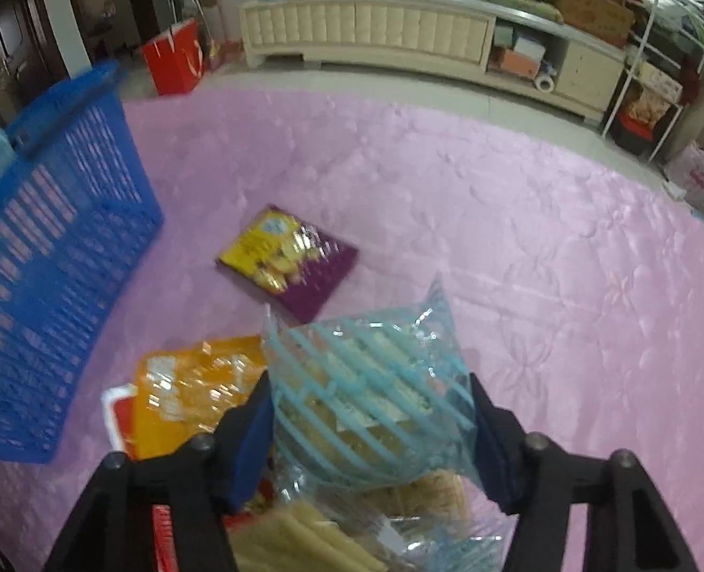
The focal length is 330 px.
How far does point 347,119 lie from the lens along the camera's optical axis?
26.9 centimetres

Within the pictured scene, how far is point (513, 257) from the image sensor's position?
0.19 metres

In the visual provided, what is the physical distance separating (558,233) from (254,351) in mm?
210

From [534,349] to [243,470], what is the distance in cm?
15.5

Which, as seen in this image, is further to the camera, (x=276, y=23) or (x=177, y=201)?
(x=276, y=23)

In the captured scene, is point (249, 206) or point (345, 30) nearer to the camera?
point (249, 206)

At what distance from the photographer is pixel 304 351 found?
107 millimetres

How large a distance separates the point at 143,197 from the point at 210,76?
1685mm

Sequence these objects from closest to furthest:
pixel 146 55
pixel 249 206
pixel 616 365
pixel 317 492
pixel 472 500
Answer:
pixel 317 492, pixel 472 500, pixel 616 365, pixel 249 206, pixel 146 55

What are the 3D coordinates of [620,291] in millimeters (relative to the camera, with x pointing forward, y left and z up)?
(170, -186, -2)

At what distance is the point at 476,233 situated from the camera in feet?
0.65

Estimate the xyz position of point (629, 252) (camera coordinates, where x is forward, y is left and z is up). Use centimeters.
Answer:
(18.6, -21.6, 2.8)

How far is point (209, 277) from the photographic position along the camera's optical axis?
18.9cm

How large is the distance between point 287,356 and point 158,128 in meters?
0.35

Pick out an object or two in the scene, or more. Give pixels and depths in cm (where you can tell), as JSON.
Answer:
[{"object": "clear blue-striped packet", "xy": [368, 373]}, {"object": "cracker pack", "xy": [304, 554], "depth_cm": 7.1}, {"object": "orange packet", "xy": [192, 389], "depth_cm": 12.7}, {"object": "pink tablecloth", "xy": [555, 251], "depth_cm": 18.9}, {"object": "basket", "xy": [38, 261]}]

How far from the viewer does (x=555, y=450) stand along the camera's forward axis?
64 millimetres

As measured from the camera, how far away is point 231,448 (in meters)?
0.07

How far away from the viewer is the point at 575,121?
1042mm
